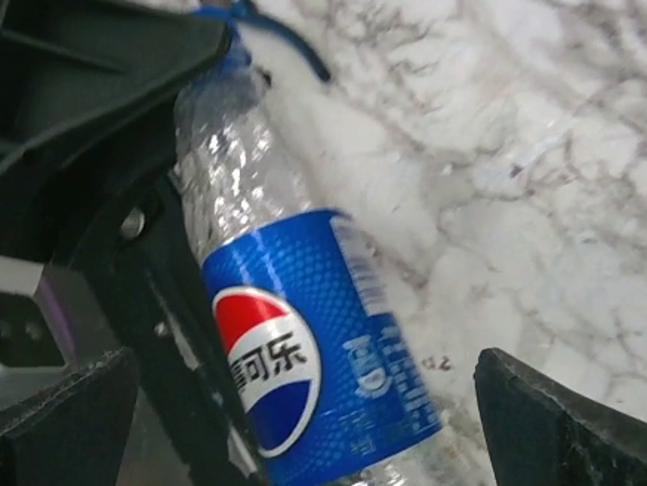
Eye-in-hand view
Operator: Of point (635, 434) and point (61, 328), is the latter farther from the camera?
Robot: Yes.
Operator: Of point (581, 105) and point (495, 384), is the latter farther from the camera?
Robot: No.
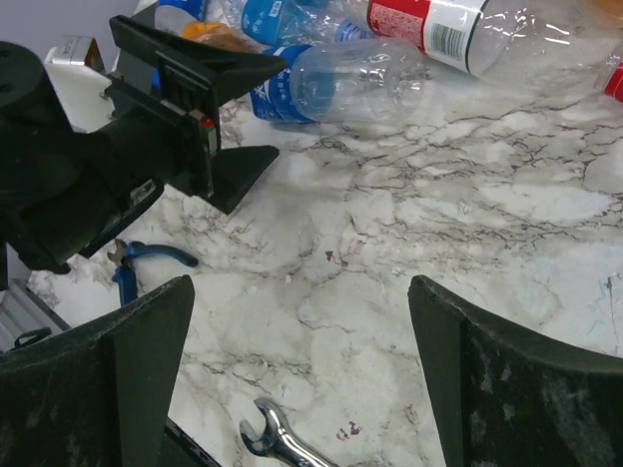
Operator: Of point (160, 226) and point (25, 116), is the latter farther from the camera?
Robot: No.
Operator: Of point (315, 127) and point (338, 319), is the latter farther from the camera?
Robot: No.
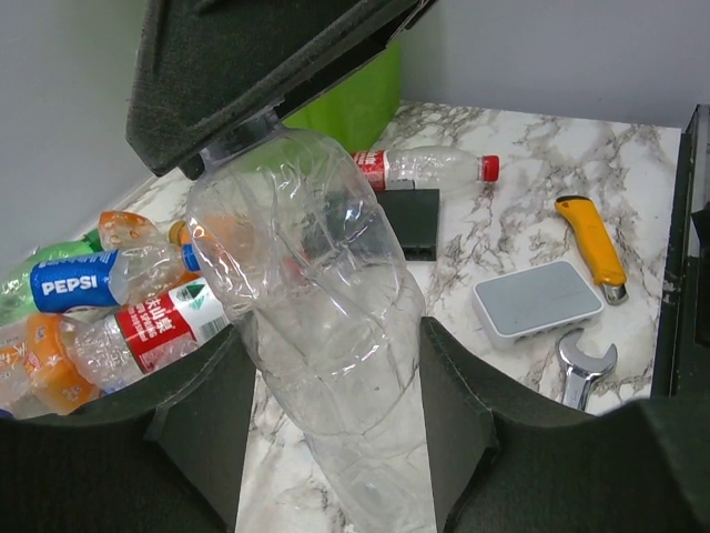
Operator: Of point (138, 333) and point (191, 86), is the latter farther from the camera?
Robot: No.
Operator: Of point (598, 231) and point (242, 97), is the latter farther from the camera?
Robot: No.
